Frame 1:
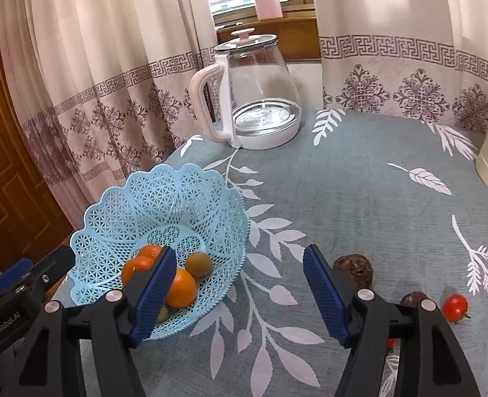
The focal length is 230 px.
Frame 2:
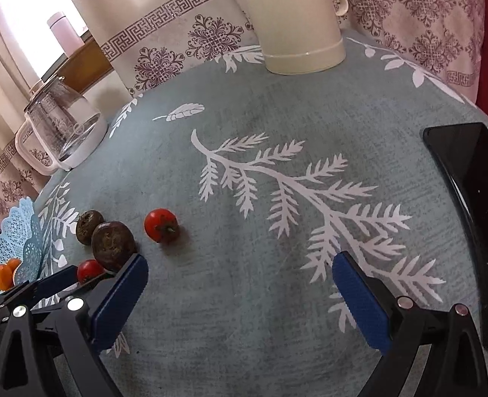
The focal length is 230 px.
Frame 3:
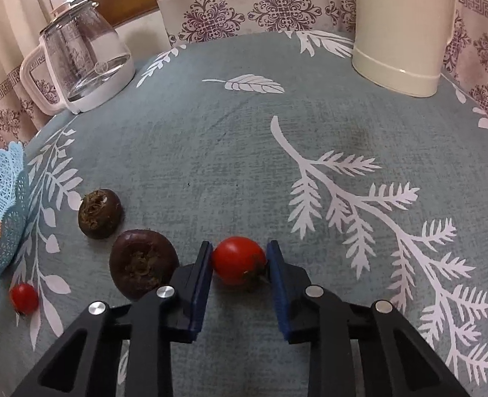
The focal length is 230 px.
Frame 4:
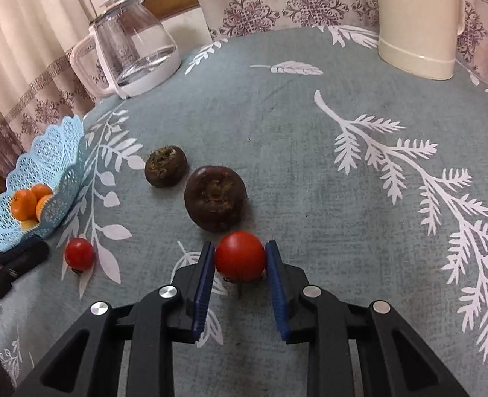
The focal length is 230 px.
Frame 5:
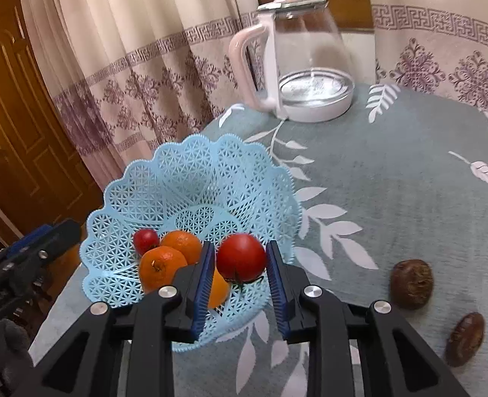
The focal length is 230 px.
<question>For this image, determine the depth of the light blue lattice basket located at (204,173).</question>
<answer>Roughly 265 millimeters.</answer>
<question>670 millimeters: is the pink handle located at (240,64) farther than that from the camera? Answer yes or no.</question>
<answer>no</answer>
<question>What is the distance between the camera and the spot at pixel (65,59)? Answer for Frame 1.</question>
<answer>Looks like 662 millimeters.</answer>
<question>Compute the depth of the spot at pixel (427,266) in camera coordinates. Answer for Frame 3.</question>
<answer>The depth is 103 millimeters.</answer>
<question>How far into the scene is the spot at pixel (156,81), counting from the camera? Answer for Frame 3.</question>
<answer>296 millimeters.</answer>
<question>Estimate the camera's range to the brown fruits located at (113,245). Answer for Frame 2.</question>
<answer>It's about 169 millimeters away.</answer>
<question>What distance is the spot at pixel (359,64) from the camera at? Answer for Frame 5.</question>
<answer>The spot at pixel (359,64) sits about 419 millimeters away.</answer>
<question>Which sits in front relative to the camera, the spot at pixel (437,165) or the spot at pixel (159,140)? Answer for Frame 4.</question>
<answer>That's the spot at pixel (437,165).</answer>
